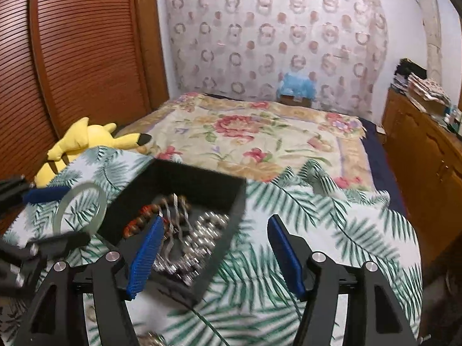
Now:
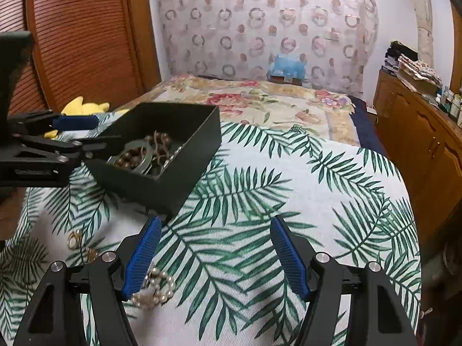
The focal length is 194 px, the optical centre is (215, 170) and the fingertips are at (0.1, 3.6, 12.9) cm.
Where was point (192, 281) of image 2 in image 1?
out of view
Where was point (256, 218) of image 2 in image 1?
[281, 304]
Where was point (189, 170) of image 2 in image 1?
[214, 254]
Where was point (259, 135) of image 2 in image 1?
[285, 201]
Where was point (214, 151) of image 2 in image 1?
[238, 222]
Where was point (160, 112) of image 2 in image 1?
[178, 175]
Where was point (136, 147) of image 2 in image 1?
[152, 211]
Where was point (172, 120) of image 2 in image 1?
[190, 182]
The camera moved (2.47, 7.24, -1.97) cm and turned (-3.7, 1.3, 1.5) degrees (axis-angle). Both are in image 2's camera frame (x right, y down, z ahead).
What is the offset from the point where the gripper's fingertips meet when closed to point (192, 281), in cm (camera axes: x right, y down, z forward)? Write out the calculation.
Match in image 1: out of view, so can't triangulate
Depth ≈ 13.6 cm
Right of the camera ≈ -1.9 cm
Down from the camera ≈ 9.0 cm
From the fingertips = (right, down, depth) - fingertips = (-1.9, 9.0, 13.6) - (0.1, 3.6, 12.9) = (-2.0, 5.4, 0.7) cm
Would closing now pinch that exact spot? no
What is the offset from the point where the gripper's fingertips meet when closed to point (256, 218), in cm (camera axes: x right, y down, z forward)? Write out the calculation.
Match in image 1: (281, 304)
Lens distortion: too large to triangulate
Depth ≈ 17.4 cm
Right of the camera ≈ 3.8 cm
Down from the camera ≈ 4.5 cm
From the fingertips = (right, down, depth) - fingertips = (3.8, 4.5, 17.4) - (0.1, 3.6, 12.9) = (3.7, 0.9, 4.5) cm
Would closing now pinch that exact spot? no
